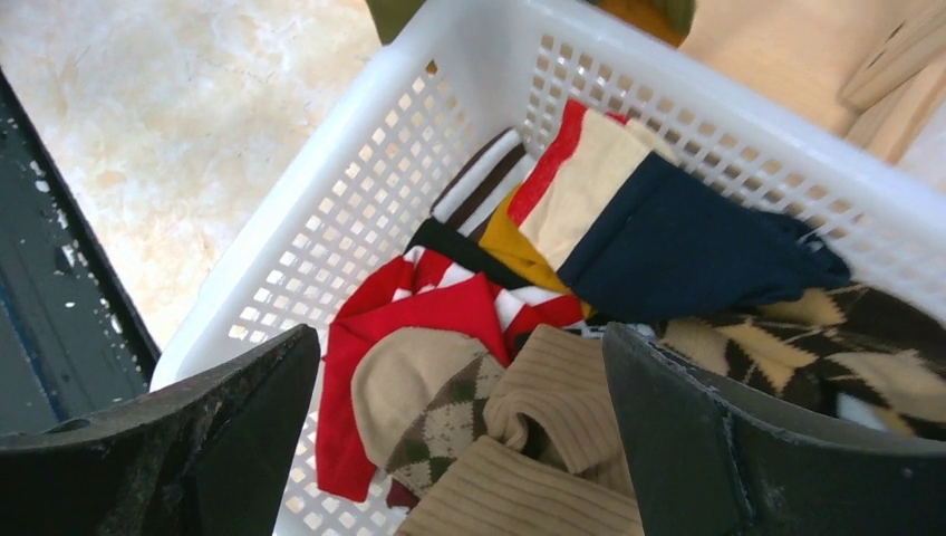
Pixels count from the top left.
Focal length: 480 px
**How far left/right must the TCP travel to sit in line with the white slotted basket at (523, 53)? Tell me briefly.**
3.0 cm right or so.

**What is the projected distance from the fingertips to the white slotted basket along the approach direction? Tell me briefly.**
Close to 15.8 cm.

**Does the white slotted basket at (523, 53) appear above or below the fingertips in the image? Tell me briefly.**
The white slotted basket at (523, 53) appears above the fingertips in the image.

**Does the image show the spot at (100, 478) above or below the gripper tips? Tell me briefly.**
In the image, the spot at (100, 478) is below the gripper tips.

